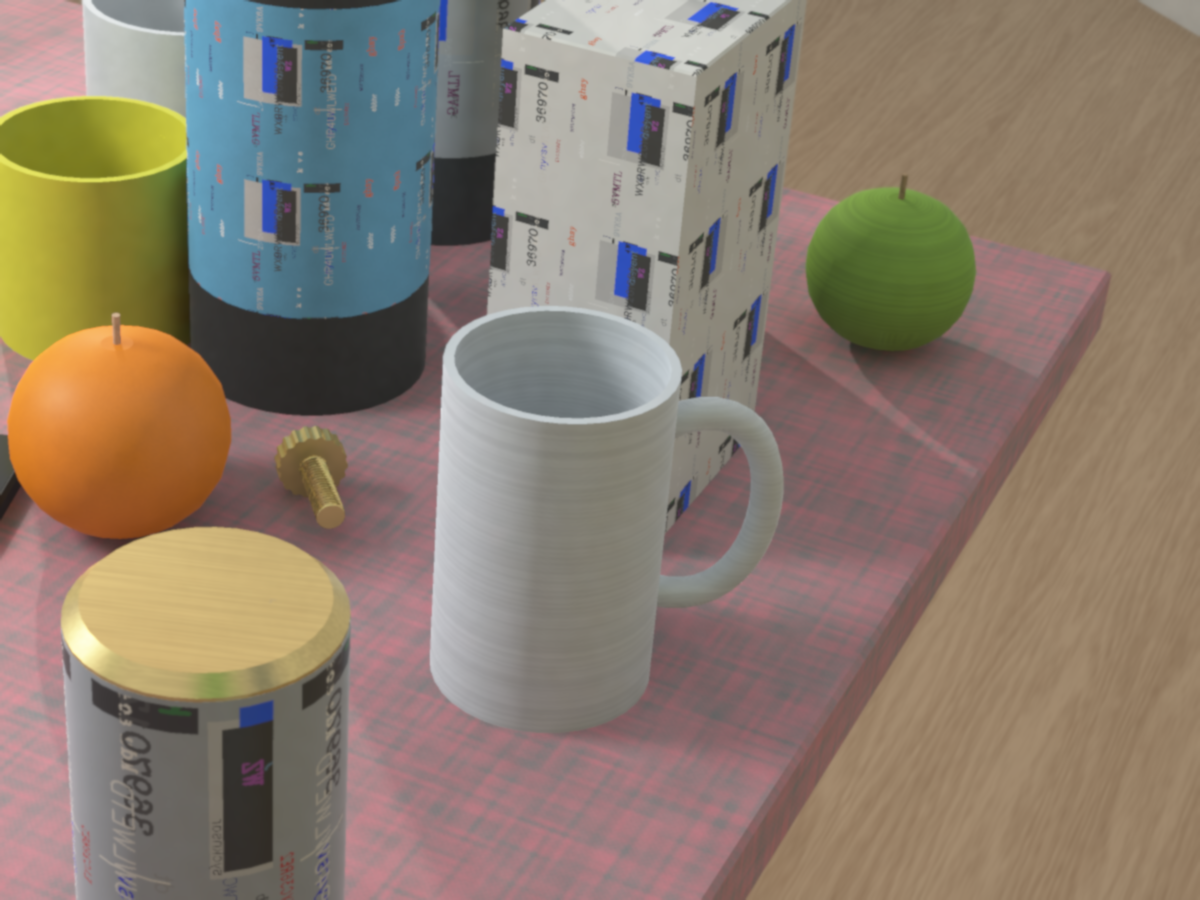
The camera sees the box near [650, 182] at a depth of 718 millimeters.
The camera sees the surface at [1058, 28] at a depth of 3802 millimeters.
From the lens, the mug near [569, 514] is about 659 millimeters away.
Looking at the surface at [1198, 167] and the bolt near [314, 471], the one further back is the surface at [1198, 167].
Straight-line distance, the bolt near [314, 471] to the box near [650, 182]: 157 millimeters.
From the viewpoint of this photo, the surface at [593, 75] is 710 millimeters away.
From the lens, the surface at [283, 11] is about 765 millimeters away.
